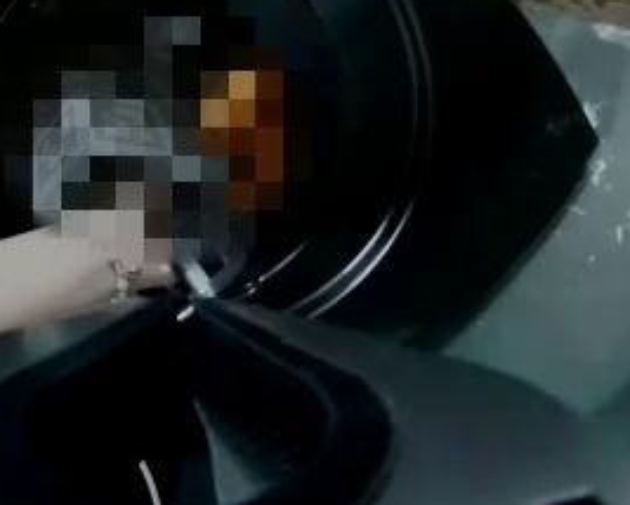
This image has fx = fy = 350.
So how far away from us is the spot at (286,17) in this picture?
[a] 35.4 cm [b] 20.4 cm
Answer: b
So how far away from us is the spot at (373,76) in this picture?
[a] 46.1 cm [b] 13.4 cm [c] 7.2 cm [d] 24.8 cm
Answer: d
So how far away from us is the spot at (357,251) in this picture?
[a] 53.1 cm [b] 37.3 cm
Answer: b
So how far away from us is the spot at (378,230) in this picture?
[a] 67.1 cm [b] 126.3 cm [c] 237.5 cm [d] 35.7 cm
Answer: d
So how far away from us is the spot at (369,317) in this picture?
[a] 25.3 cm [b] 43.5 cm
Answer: b
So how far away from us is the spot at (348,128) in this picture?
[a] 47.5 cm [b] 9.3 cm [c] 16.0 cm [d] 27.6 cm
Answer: d
